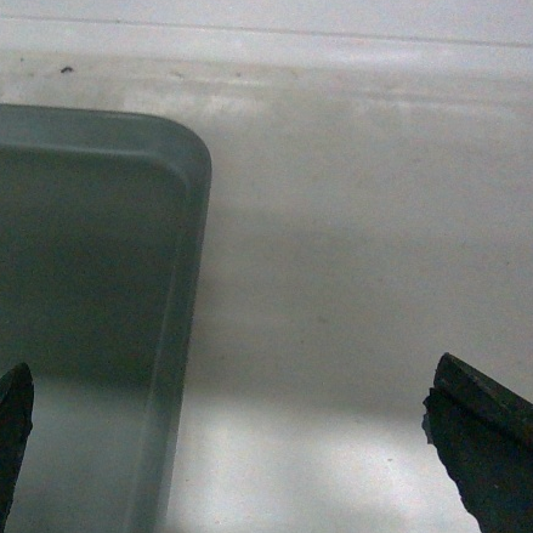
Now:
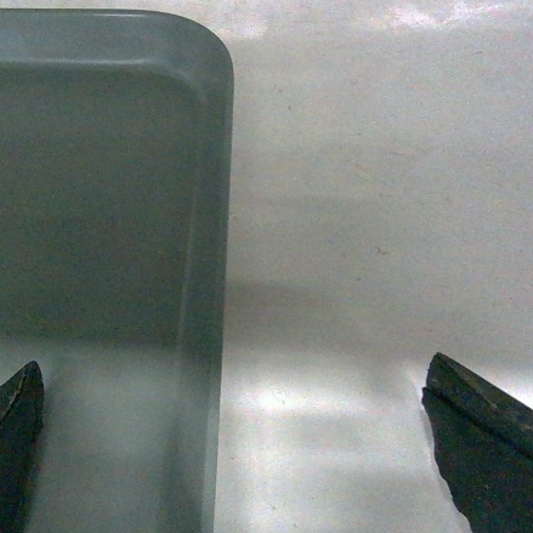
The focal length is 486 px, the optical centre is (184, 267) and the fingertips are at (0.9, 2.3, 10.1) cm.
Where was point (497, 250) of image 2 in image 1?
[415, 325]
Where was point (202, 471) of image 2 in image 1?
[159, 484]
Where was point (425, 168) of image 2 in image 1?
[365, 253]
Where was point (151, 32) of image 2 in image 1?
[148, 131]
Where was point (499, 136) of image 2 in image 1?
[426, 231]
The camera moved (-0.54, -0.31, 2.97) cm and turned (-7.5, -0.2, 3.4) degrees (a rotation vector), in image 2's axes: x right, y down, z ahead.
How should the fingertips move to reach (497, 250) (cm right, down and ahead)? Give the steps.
In image 1: (415, 325)
Lens distortion: small
Corrected for the turn = (415, 325) rotated by (7.5, 0.2, -3.4) degrees = (417, 247)
Disparity in x = 417 - 497 = -80 px
Pixels from centre = 417 - 184 = 233 px
Depth = (focal length * move right - pixels from centre * move ahead) / disparity = (486 * (-0.54) - 233 * 2.97) / (-80) = (-262.44 - 692.01) / (-80) = -954.45 / (-80) = 11.9 cm
Right of the camera = (x - centre x) * depth / focal length = (497 - 184) * 11.9 / 486 = 7.7 cm
Down from the camera = (y - centre y) * depth / focal length = (250 - 267) * 11.9 / 486 = -0.4 cm
From the fingertips = (right, down, depth) - fingertips = (7.7, -0.4, 11.9) - (0.9, 2.3, 10.1) = (6.8, -2.7, 1.8) cm
Between the fingers? no
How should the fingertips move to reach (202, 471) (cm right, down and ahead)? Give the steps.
In image 1: (159, 484)
Lens distortion: small
Corrected for the turn = (159, 484) rotated by (7.5, 0.2, -3.4) degrees = (172, 413)
Disparity in y = 413 - 471 = -58 px
Pixels from centre = 413 - 267 = 146 px
Depth = (focal length * move down - pixels from centre * move ahead) / disparity = (486 * (-0.31) - 146 * 2.97) / (-58) = (-150.66 - 433.62) / (-58) = -584.28 / (-58) = 10.1 cm
Right of the camera = (x - centre x) * depth / focal length = (202 - 184) * 10.1 / 486 = 0.4 cm
Down from the camera = (y - centre y) * depth / focal length = (471 - 267) * 10.1 / 486 = 4.2 cm
From the fingertips = (right, down, depth) - fingertips = (0.4, 4.2, 10.1) - (0.9, 2.3, 10.1) = (-0.5, 1.9, 0.0) cm
Between the fingers? maybe
